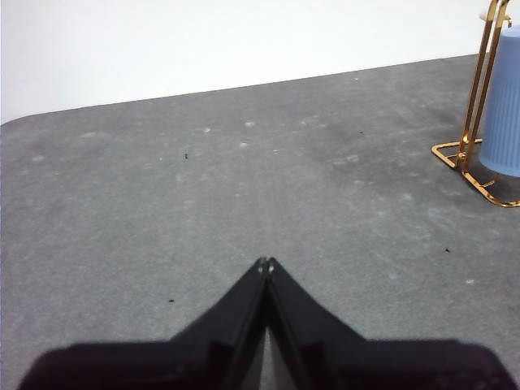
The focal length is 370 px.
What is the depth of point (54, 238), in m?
0.361
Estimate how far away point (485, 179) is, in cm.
37.6
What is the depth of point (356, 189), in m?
0.385
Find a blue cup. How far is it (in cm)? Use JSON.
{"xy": [500, 145], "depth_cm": 30.9}
